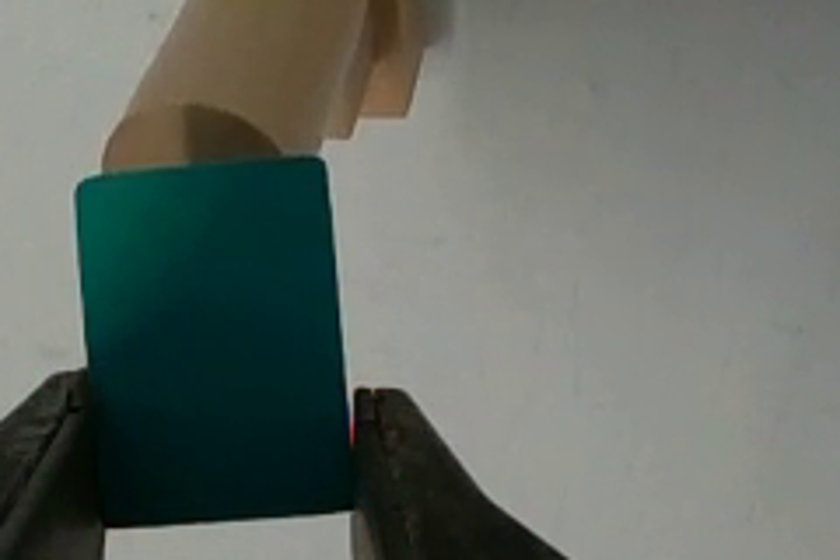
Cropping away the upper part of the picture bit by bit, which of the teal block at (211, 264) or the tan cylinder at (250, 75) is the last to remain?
the teal block
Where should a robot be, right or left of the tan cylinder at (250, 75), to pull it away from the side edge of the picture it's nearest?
right
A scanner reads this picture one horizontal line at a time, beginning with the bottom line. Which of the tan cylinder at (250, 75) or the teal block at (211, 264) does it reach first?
the teal block
